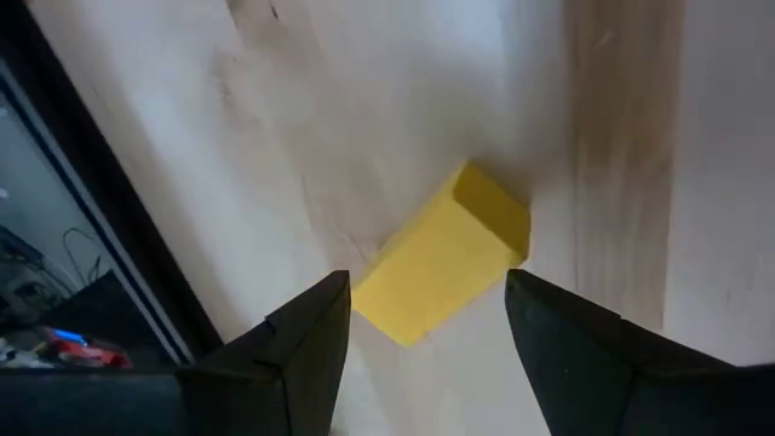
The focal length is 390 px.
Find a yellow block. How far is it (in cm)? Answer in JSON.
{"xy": [453, 252], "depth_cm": 11.5}
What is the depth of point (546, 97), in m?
0.114
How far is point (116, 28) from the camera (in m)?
0.151
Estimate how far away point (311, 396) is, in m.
0.072
